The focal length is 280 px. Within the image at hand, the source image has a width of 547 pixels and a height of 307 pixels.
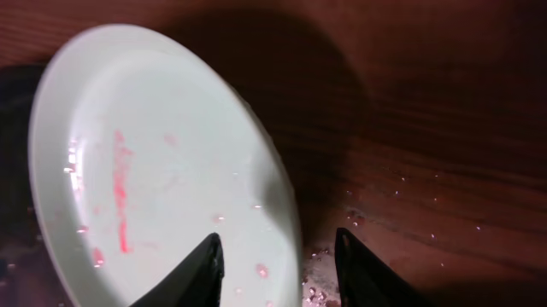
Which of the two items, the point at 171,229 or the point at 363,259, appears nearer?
the point at 363,259

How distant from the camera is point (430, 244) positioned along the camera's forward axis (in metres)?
0.132

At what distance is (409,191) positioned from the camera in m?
0.134

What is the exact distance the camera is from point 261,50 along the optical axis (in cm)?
15.4

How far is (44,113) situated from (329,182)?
178 millimetres

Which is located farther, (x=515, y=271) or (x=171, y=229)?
(x=171, y=229)

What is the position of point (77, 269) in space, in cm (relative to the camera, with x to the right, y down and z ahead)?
(-13.0, 7.9, 18.5)

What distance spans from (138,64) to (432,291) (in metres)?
0.191

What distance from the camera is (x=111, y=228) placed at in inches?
7.15

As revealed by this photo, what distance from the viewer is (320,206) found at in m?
0.147

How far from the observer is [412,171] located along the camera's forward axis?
0.133 metres

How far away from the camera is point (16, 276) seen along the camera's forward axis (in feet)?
0.734

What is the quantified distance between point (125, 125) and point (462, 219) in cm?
18.6

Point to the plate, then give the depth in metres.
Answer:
[155, 153], 0.161 metres

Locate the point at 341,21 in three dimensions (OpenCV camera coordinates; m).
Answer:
(0.036, -0.067, 0.141)

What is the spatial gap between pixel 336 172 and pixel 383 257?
4.8cm

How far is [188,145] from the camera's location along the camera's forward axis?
152mm

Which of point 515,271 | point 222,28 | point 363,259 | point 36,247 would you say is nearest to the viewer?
point 363,259
